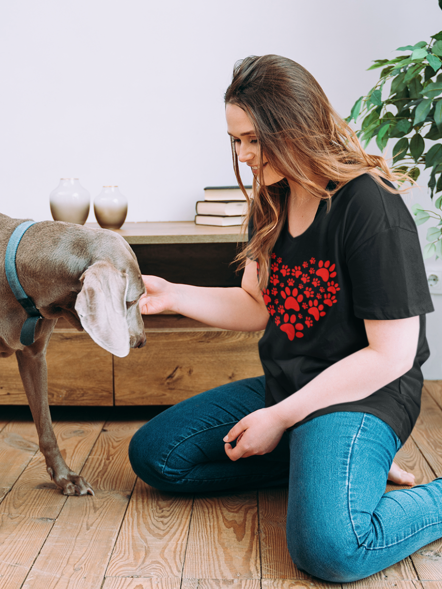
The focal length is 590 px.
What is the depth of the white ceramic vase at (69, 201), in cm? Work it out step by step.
Opposite edges: (69, 177), (69, 222)
Physical size ~ 15.2 cm
Size in the image = 222 - 177 = 45 px
Distance from the camera = focal length * physical size / size in the image = 590 * 15.2 / 45 = 199.3 cm
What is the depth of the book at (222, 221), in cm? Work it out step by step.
Opposite edges: (195, 220), (242, 221)
Physical size ~ 16.5 cm
Size in the image = sqrt((242 - 195)**2 + (221 - 220)**2) = 47 px
Distance from the camera = focal length * physical size / size in the image = 590 * 16.5 / 47 = 207.1 cm
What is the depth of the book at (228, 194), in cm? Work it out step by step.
Opposite edges: (204, 193), (252, 193)
Physical size ~ 16.6 cm
Size in the image = 252 - 204 = 48 px
Distance from the camera = focal length * physical size / size in the image = 590 * 16.6 / 48 = 204.0 cm
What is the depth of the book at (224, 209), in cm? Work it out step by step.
Opposite edges: (195, 208), (247, 208)
Physical size ~ 17.9 cm
Size in the image = 247 - 195 = 52 px
Distance from the camera = focal length * physical size / size in the image = 590 * 17.9 / 52 = 203.1 cm
